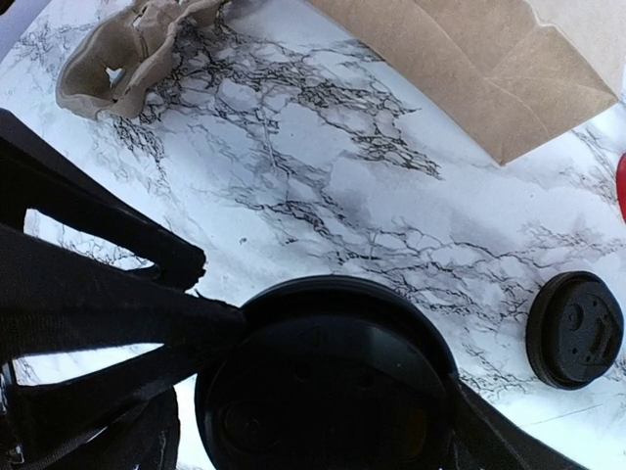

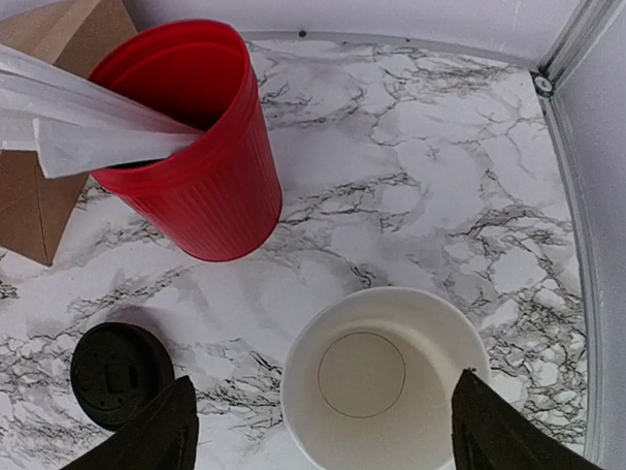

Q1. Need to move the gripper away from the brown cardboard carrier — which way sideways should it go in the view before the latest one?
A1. Left

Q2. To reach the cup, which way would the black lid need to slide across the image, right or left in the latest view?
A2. Right

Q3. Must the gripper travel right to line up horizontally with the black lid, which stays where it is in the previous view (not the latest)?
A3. Yes

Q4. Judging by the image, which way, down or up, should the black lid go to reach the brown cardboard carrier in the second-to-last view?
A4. Up

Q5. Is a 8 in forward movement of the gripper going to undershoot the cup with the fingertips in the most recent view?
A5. No

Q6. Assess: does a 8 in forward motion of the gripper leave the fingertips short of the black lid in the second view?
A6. No

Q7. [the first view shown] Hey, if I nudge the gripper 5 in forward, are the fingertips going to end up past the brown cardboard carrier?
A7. Yes

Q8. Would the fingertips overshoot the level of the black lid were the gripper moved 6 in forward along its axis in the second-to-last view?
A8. Yes

